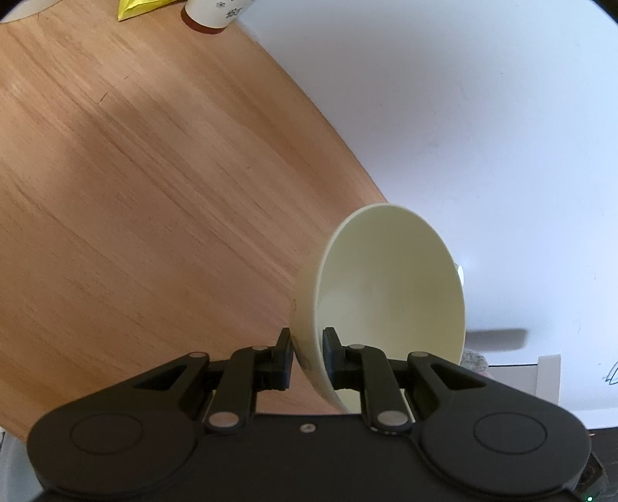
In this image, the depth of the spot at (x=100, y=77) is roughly 18 cm.
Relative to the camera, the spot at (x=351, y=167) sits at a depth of 45 cm.
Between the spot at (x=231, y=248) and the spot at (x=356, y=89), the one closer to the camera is the spot at (x=231, y=248).
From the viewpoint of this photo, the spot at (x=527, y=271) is 50 cm away.
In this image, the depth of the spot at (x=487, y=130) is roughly 33 cm.
